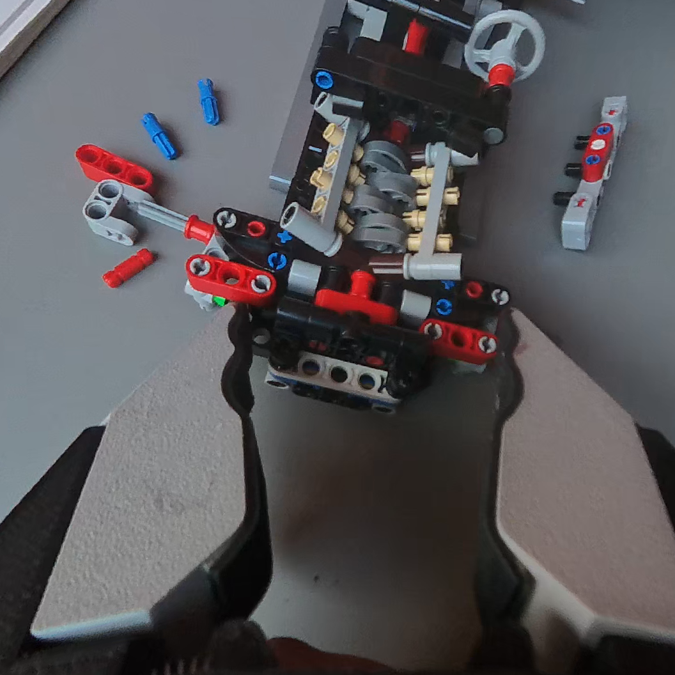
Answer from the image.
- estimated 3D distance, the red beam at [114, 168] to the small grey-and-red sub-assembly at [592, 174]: 0.165 m
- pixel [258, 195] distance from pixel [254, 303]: 0.054 m
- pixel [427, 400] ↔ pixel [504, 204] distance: 0.085 m
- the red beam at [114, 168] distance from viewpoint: 0.170 m
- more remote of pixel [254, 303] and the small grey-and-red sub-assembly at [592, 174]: the small grey-and-red sub-assembly at [592, 174]
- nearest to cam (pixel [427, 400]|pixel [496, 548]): pixel [496, 548]
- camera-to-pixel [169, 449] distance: 0.087 m
